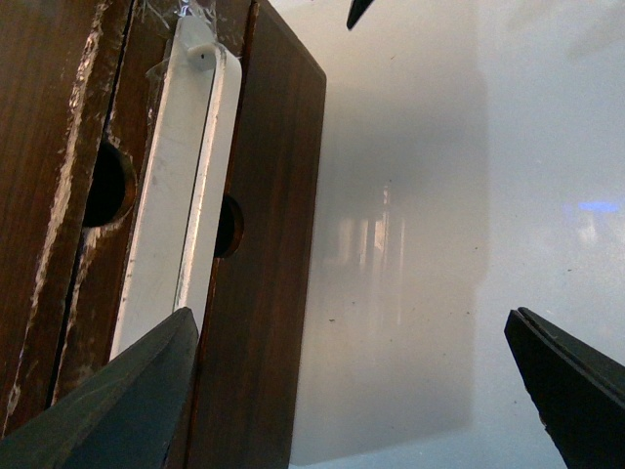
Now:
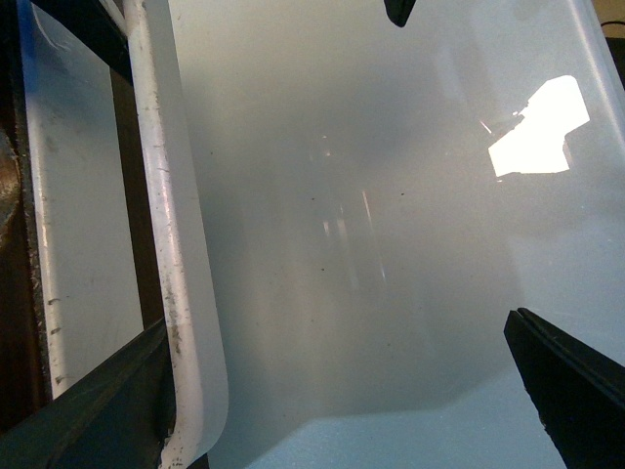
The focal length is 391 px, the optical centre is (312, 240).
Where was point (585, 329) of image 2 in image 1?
out of view
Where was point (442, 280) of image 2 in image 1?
hidden
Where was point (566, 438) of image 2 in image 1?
on the gripper
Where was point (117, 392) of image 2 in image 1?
on the gripper
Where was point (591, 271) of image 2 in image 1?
out of view
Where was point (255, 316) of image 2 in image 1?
[411, 344]
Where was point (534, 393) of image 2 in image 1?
on the gripper
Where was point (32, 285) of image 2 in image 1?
on the gripper
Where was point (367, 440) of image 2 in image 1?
out of view
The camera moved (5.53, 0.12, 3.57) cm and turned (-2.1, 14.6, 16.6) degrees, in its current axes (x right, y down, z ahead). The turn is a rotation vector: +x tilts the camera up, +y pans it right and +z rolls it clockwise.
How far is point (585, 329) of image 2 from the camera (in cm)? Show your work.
Match in image 1: out of view, so can't triangulate
Depth by eye ≈ 21.2 cm
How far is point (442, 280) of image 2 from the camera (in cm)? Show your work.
Match in image 1: hidden, so can't triangulate
Depth by eye ≈ 23.5 cm
